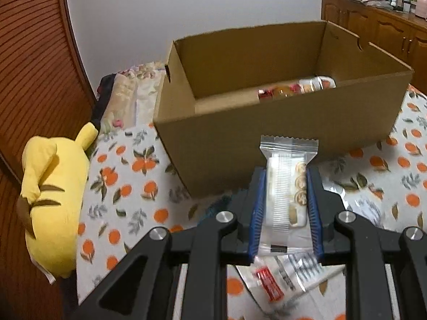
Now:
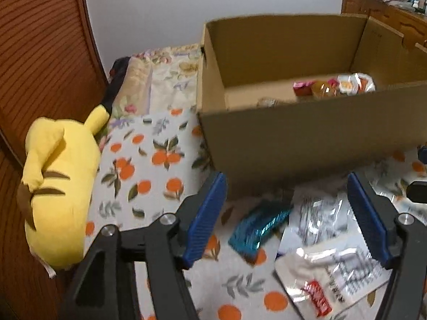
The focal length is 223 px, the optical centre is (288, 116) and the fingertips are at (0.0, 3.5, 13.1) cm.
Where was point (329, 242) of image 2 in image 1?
[278, 233]
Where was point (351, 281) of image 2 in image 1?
[301, 270]
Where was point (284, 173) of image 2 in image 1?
[243, 173]
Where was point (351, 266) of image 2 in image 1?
[299, 256]
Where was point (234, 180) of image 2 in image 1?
[196, 181]
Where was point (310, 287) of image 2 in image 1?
[262, 274]
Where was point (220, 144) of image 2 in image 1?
[177, 149]
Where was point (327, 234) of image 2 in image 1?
[276, 225]
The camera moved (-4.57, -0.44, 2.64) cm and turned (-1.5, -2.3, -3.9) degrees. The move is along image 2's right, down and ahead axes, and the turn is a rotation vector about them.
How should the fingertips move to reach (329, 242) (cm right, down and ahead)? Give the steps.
Match in image 1: (278, 233)
Lens distortion: too large to triangulate
Depth ≈ 17.4 cm
Right of the camera ≈ 3.7 cm
Down from the camera ≈ 11.2 cm
Offset = (right, down, depth) - fingertips = (3.7, 11.2, 17.4) - (0.0, 3.5, 13.1) = (3.7, 7.7, 4.3) cm
Would the fingertips close on that exact spot? no
